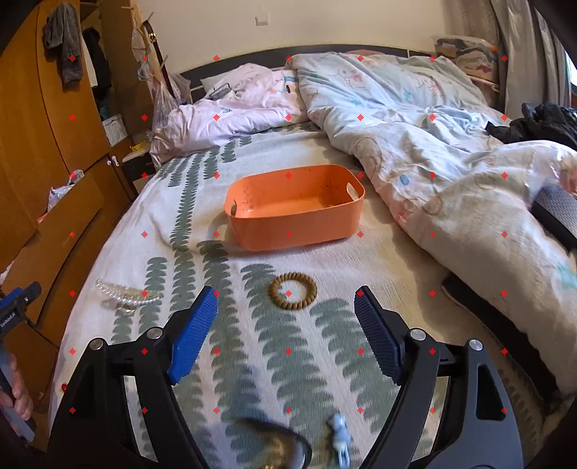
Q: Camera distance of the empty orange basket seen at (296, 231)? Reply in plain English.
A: I'd estimate 12 inches.
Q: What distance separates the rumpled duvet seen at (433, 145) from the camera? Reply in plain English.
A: It's roughly 14 inches from the lens.
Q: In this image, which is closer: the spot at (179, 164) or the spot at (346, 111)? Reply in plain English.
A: I'd say the spot at (346, 111).
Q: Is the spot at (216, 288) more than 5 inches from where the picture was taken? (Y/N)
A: Y
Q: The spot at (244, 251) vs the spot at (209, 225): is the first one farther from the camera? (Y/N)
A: N
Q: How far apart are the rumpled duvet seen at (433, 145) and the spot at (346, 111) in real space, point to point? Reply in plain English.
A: They're about 14 inches apart.
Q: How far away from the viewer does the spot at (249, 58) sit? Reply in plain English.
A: The camera is 46 inches from the spot at (249, 58).
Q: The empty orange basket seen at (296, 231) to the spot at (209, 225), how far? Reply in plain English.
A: I get 8 inches.
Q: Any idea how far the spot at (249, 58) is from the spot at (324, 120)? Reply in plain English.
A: Estimated: 40 inches.
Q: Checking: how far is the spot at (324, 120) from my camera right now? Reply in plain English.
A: I'd estimate 27 inches.
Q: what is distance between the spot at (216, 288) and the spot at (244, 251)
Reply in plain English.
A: I'd say 3 inches.
